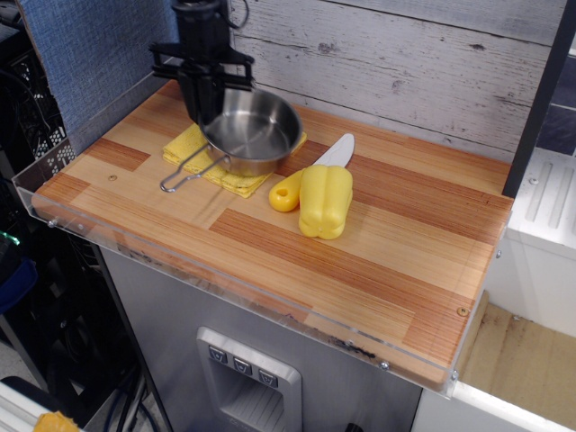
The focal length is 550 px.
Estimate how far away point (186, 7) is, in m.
0.442
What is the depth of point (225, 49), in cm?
48.8
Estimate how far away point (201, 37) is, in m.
0.461
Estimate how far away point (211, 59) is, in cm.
47.2
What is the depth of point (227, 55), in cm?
47.9
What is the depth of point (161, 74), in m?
0.506
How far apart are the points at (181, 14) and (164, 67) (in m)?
0.062
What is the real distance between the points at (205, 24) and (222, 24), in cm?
3.2
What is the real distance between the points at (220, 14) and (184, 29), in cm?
3.5
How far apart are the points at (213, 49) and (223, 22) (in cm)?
2.9
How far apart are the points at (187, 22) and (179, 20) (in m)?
0.008
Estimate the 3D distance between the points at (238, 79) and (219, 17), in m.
0.055
